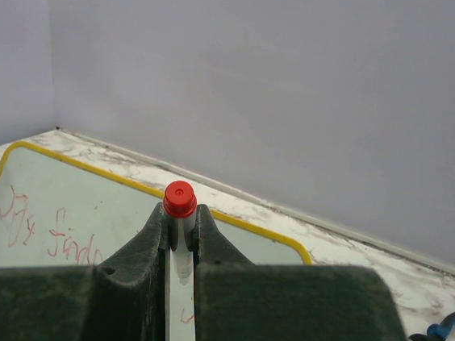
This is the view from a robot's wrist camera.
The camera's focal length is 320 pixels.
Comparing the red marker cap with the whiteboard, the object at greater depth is the whiteboard.
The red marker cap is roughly 1.0 cm across.
